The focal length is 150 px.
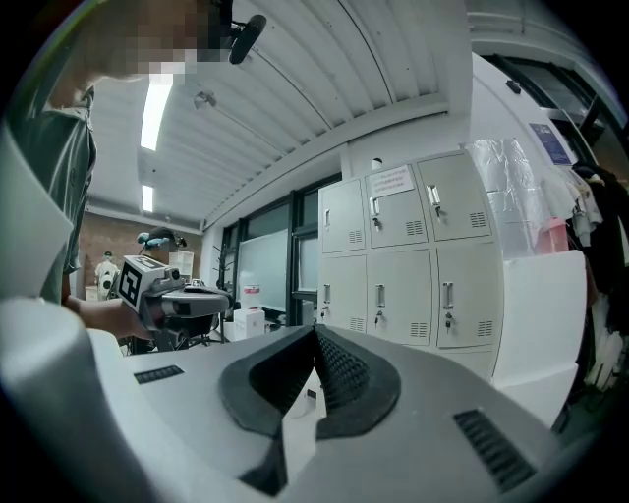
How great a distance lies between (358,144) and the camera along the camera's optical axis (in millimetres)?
1330

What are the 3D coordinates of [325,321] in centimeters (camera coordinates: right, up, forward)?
(5.4, -38.4, 78.3)

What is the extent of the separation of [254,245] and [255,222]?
0.553m

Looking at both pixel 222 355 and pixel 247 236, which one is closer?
pixel 222 355

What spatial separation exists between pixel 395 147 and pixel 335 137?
0.677 meters

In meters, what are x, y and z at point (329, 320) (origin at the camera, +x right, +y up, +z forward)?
(0.075, -0.373, 0.772)

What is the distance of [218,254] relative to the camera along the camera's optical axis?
3.366 m

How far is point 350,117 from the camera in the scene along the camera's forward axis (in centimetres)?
125.1

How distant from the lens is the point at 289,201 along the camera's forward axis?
2285 mm

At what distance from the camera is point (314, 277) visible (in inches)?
71.71

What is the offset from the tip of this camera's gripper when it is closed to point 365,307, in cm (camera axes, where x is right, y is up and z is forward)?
(24.3, -20.8, 56.8)

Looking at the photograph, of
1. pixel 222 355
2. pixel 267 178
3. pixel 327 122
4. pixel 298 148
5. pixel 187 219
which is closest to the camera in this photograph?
pixel 222 355

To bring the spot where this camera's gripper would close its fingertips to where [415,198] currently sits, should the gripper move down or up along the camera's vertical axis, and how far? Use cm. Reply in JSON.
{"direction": "up", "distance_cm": 30.6}

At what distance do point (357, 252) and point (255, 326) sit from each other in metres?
1.504

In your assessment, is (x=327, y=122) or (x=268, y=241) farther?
(x=268, y=241)

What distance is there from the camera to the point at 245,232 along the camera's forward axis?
307.2cm

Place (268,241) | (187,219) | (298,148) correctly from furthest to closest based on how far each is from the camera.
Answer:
(187,219)
(268,241)
(298,148)

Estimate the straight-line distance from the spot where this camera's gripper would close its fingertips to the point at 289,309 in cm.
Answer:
189.2

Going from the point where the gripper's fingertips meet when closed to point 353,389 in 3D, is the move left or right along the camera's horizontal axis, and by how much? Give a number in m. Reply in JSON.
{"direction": "right", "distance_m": 0.025}

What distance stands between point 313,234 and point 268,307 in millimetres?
1295

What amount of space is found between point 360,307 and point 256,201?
2.496 m

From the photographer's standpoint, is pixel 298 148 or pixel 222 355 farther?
pixel 298 148

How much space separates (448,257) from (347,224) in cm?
51.3

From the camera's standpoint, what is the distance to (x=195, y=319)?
195 millimetres

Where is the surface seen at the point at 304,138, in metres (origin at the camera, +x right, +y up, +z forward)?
(-0.144, 1.397, 1.547)

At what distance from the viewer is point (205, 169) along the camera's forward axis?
5.968 ft

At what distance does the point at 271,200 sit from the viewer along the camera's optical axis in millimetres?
2477
